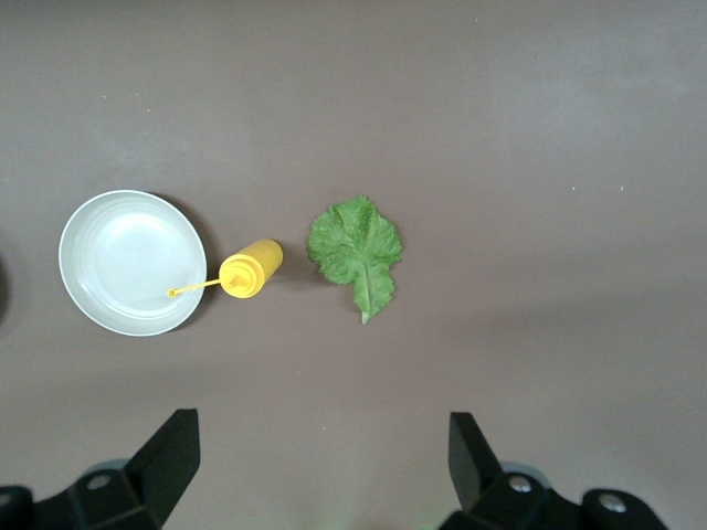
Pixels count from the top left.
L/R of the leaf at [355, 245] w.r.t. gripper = right
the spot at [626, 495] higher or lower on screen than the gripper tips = lower
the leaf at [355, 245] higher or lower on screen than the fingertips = higher
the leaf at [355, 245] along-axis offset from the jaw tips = 41.1 cm
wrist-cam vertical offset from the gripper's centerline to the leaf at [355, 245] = 4.1 cm up
